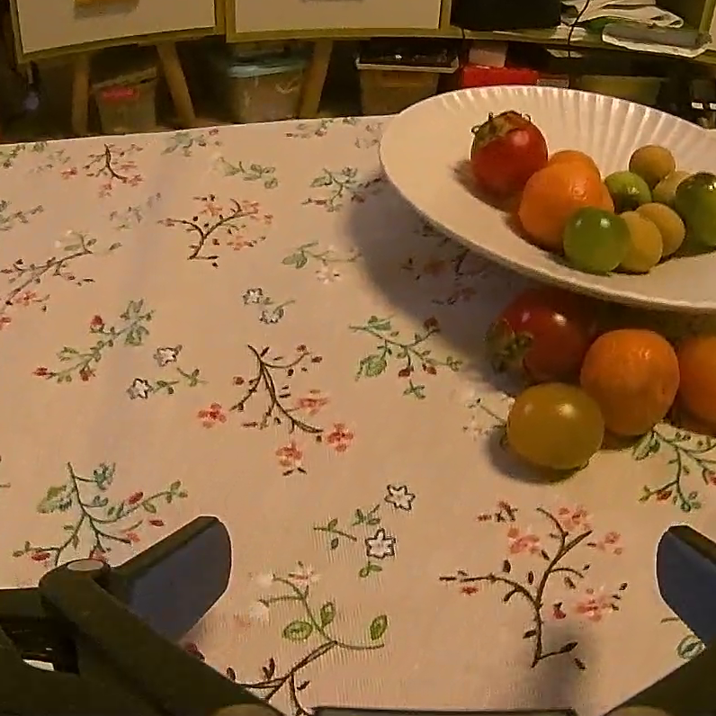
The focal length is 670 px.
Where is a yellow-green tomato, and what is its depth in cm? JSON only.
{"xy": [555, 426], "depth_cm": 20.5}
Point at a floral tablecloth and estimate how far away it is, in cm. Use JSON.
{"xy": [105, 335], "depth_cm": 24.1}
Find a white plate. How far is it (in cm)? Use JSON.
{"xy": [447, 182], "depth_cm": 30.0}
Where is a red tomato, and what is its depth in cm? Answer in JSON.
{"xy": [541, 339], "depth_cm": 22.9}
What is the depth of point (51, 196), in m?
0.31
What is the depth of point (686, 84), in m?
1.23
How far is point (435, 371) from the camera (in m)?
0.24
